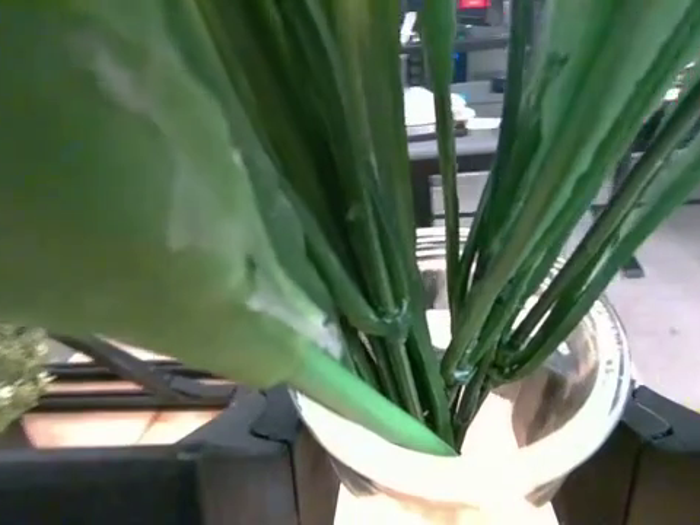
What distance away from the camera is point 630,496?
0.190ft

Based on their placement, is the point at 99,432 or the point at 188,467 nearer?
the point at 188,467

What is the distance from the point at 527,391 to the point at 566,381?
15 millimetres

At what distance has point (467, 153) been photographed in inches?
37.35

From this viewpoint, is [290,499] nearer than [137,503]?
No

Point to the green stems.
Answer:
(505, 219)

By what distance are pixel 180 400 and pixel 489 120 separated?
2.835 feet

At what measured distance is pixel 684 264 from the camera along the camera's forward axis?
218.5cm

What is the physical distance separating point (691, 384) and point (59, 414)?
1.86 metres

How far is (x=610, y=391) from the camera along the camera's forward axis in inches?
2.65

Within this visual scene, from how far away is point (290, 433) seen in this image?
62 millimetres

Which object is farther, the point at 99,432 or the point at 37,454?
the point at 99,432

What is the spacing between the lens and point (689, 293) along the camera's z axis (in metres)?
1.99

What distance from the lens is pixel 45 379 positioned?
0.51m

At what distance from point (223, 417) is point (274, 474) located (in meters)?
0.02

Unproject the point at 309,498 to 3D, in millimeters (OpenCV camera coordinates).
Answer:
(-6, 34, 68)

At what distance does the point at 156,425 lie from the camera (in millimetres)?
596

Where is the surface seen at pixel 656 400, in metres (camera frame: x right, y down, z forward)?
(0.045, 0.020, 0.065)
